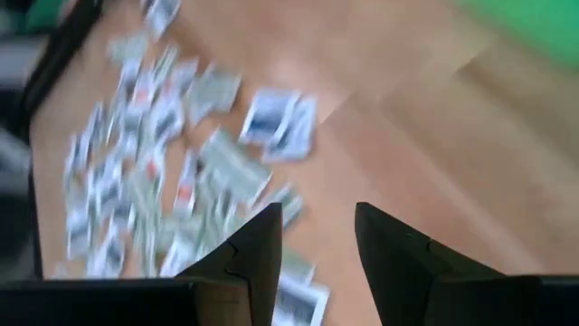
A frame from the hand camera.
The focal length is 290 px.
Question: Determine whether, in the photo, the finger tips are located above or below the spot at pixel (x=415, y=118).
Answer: Below.

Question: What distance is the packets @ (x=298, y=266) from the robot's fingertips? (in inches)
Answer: Approx. 5.1 inches.

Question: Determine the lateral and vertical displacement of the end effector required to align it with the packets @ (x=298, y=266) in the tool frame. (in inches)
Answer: Left by 0.3 inches; down by 3.8 inches.

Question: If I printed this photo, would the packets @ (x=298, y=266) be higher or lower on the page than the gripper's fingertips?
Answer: Lower.

